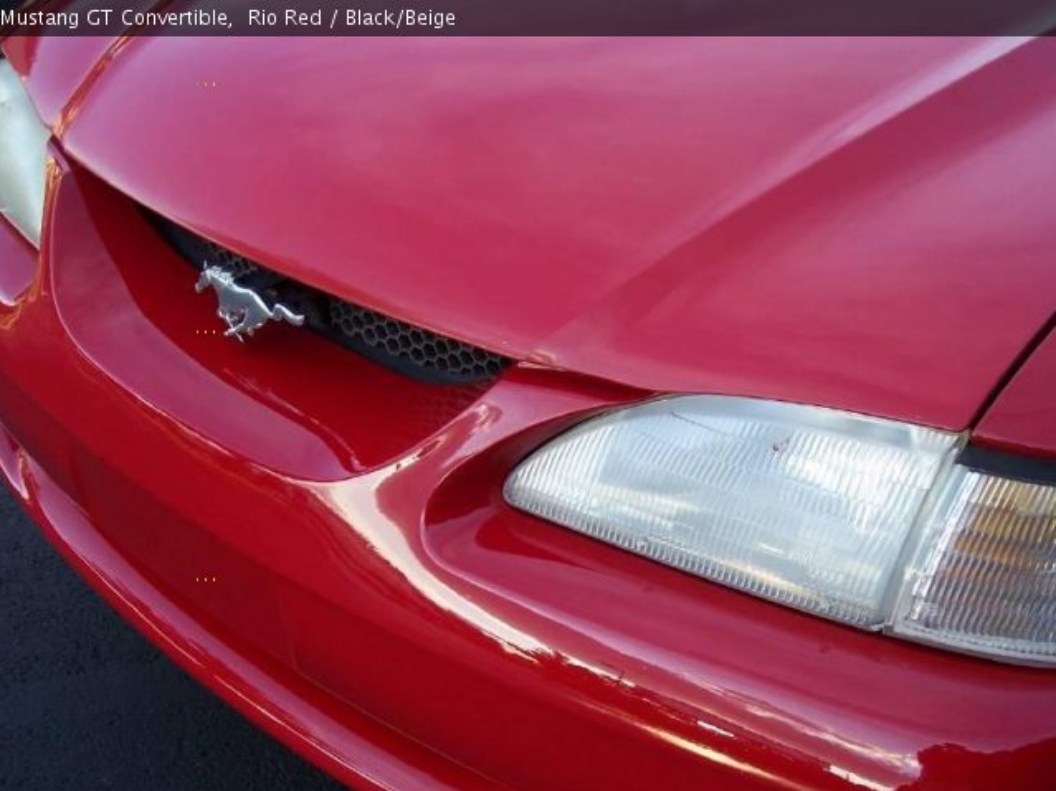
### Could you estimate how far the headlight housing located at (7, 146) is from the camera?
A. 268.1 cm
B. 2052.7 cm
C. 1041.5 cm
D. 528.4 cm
A. 268.1 cm

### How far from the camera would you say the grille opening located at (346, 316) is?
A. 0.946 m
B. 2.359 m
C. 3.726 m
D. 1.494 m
B. 2.359 m

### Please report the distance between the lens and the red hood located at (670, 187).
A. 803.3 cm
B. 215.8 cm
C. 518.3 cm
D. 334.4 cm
B. 215.8 cm

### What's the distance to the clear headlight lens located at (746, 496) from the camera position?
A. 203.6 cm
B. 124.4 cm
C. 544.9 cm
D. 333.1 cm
A. 203.6 cm

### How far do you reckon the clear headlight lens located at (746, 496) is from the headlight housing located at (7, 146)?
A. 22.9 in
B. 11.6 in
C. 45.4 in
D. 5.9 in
C. 45.4 in

